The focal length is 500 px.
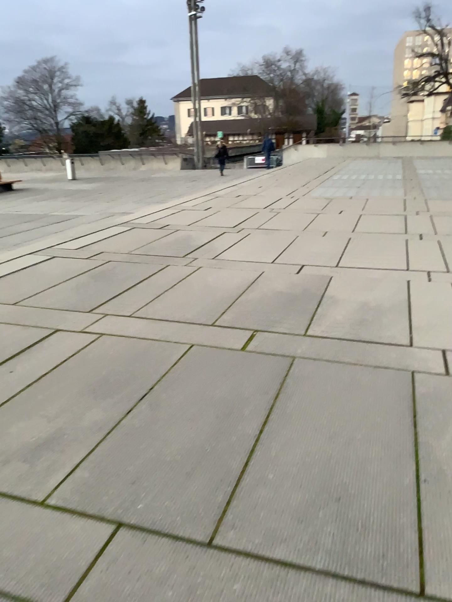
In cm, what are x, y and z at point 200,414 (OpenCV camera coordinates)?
(-14, 66, 274)

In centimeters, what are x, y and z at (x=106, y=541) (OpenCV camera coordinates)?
(-45, 93, 189)

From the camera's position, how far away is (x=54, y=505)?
2061mm

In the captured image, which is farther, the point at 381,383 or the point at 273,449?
the point at 381,383

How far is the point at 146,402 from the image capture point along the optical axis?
9.41 ft

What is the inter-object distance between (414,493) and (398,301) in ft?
8.51

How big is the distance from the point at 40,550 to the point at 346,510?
3.91 feet

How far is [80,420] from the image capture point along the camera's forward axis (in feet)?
8.81

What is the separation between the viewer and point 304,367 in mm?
3307

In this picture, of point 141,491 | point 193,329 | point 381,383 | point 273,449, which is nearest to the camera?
point 141,491

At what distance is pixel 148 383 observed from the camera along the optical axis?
10.2ft

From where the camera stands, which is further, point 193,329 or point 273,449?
point 193,329

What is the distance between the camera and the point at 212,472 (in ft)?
7.44

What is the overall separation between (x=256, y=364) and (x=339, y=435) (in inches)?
36.0

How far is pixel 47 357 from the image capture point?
11.4 ft

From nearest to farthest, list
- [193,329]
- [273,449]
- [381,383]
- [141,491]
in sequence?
[141,491]
[273,449]
[381,383]
[193,329]

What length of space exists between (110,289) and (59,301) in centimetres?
52

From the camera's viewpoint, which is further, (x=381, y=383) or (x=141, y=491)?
(x=381, y=383)

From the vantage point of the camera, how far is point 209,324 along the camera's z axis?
4.03 metres

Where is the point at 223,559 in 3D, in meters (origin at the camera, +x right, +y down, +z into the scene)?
(0.00, 0.96, 1.80)

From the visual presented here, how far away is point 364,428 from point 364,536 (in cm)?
76

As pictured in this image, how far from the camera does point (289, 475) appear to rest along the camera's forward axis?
2.25m

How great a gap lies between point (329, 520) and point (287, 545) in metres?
0.22
